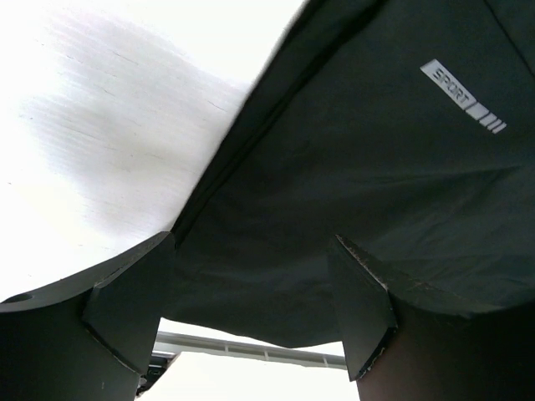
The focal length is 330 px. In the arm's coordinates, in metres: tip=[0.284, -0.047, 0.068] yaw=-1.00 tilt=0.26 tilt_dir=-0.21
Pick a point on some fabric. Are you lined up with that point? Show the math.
Fabric: at (359, 146)
Going straight down, the gripper lands at: (235, 170)
Error right in the picture ~ 0.073 m
Error up in the picture ~ 0.010 m
Picture right, in the arm's axes = (cos(yaw), sin(yaw)) = (cos(-1.00), sin(-1.00)) = (0.540, -0.841)
Picture up, in the arm's axes = (-sin(yaw), cos(yaw)) = (0.841, 0.540)
Move = error right * picture right + error up * picture up = 0.073 * (0.540, -0.841) + 0.010 * (0.841, 0.540) = (0.048, -0.056) m
Goal = tip + move = (0.284, -0.047) + (0.048, -0.056) = (0.332, -0.103) m
Distance to move = sqrt(0.048**2 + (-0.056)**2) = 0.074 m
Lined up (within 0.02 m)? 0.074 >= 0.02, so no
